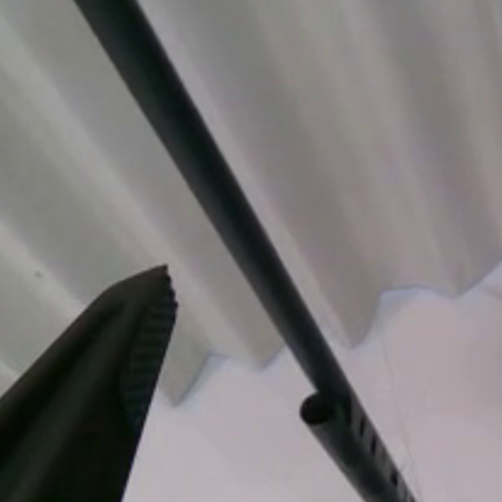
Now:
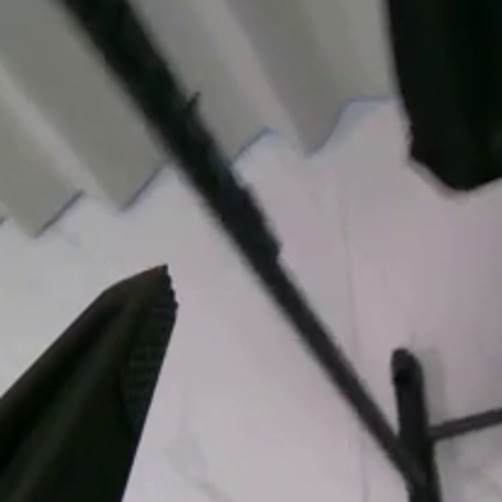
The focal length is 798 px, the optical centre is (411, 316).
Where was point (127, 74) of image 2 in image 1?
[373, 484]
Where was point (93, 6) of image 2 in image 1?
[362, 450]
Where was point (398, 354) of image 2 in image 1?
out of view
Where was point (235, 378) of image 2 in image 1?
out of view
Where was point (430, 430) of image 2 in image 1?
out of view
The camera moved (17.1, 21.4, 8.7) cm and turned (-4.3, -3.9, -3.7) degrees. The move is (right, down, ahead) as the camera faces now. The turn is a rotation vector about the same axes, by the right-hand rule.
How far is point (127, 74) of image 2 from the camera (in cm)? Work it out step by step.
Same point in image 1: (373, 484)
Lens distortion: small
Corrected for the turn = (373, 484) rotated by (4.3, 3.9, 3.7) degrees = (419, 421)
Parallax in y = 421 − 74 = 347 px
Pixels from centre = 421 − 316 = 105 px
Depth = (focal length × move down − pixels from centre × move ahead) / parallax = (798 × 21.4 − 105 × 8.7) / 347 = (17077.2 − 913.5) / 347 = 16163.7 / 347 = 46.6 cm
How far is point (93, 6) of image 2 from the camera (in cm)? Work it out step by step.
Same point in image 1: (362, 450)
Lens distortion: too large to triangulate
Depth ≈ 42.6 cm
